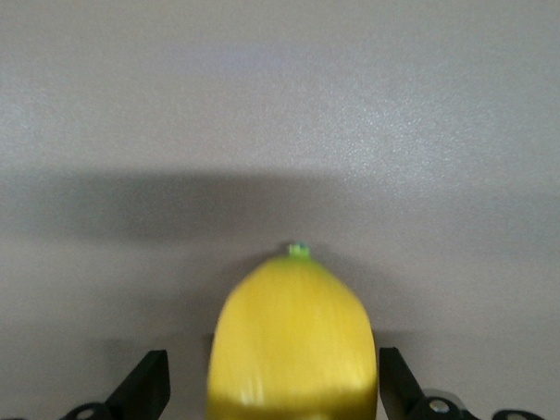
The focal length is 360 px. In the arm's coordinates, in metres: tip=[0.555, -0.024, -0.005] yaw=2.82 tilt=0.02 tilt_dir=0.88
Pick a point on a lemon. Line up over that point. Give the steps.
Lemon: at (292, 356)
Going straight down, the gripper lands at: (274, 353)
Gap right in the image ~ 0.009 m
Gap up in the image ~ 0.023 m
Image right, in the arm's axes = (cos(yaw), sin(yaw)) = (cos(2.82), sin(2.82)) = (-0.949, 0.316)
Image up, in the arm's axes = (-sin(yaw), cos(yaw)) = (-0.316, -0.949)
Move = gap right * image right + gap up * image up = 0.009 * (-0.949, 0.316) + 0.023 * (-0.316, -0.949) = (-0.016, -0.019) m
Goal = tip + move = (0.555, -0.024) + (-0.016, -0.019) = (0.539, -0.043) m
Length of the move = sqrt((-0.016)**2 + (-0.019)**2) = 0.025 m
Lined up before moving (within 0.02 m)? 0.025 >= 0.02, so no
